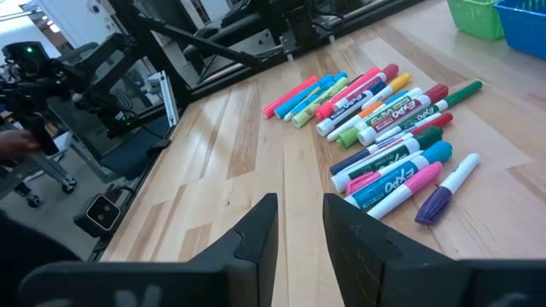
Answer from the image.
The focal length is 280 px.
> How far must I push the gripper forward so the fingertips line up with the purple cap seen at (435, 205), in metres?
about 0.095 m
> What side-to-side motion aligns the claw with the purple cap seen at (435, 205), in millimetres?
right by 118 mm
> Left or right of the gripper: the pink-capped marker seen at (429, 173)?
right
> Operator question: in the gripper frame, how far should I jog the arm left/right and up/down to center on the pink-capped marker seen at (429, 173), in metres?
right by 0.127 m; down by 0.046 m
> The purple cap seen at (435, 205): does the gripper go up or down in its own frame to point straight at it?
down
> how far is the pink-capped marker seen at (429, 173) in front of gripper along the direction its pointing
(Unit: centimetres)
about 12.8 cm
